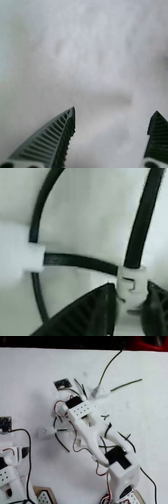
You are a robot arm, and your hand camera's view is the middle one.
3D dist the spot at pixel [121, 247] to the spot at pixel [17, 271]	48 mm
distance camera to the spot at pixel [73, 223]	161 mm
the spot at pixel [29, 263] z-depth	162 mm
